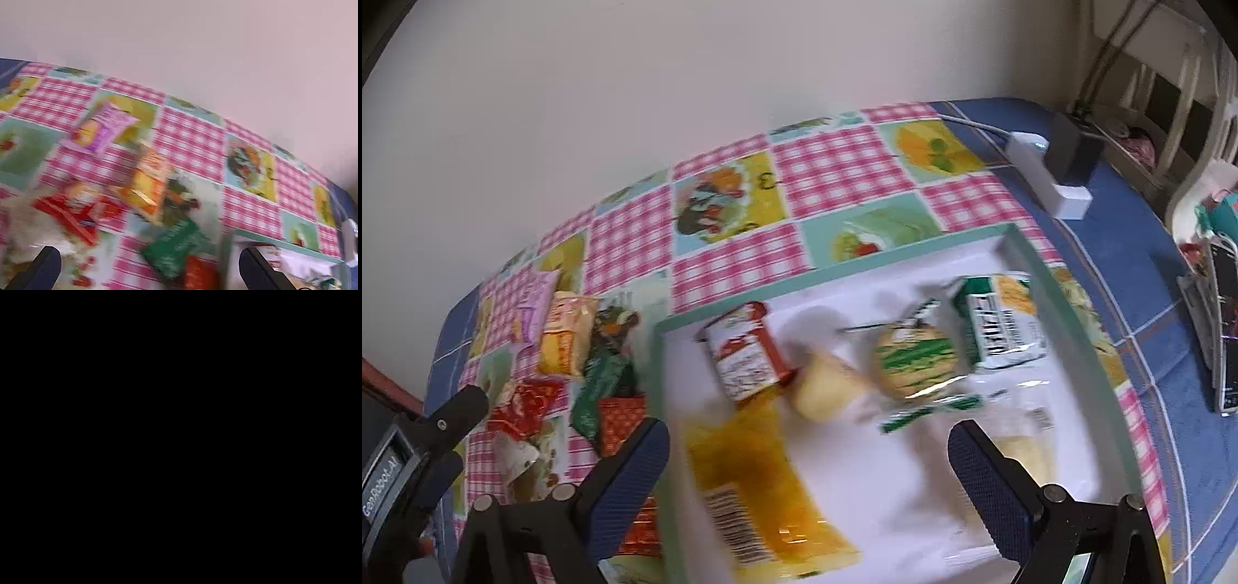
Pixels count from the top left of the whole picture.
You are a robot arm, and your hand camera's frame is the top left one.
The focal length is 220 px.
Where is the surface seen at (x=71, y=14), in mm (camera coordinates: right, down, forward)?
(-195, -275, 331)

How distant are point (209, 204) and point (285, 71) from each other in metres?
0.29

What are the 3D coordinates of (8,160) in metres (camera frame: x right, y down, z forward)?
(-0.223, 0.009, 0.218)

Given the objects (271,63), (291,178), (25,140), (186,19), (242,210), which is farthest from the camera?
(291,178)

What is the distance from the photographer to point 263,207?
32.6 centimetres

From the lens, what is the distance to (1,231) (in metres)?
0.16

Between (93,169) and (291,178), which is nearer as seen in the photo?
(93,169)

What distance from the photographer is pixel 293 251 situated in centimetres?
26.3

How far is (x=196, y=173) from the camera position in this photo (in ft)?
1.05

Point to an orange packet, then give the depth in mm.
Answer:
[149, 182], 233 mm

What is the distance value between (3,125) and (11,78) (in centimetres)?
16.3

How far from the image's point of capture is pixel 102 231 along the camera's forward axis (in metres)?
0.21

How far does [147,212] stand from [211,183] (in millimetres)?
129

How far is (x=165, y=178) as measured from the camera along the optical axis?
24.8 cm

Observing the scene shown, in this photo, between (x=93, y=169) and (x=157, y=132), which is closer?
(x=93, y=169)

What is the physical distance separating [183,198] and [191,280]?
0.388 feet

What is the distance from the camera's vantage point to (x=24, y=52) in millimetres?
378

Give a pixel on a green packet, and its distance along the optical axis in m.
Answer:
(174, 251), 0.197 m

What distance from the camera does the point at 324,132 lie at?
42.6 cm

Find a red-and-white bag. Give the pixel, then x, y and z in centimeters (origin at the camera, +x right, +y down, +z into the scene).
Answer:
(72, 214), at (-9.5, 6.0, 16.8)

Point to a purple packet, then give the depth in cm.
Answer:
[100, 125], 27.1 cm
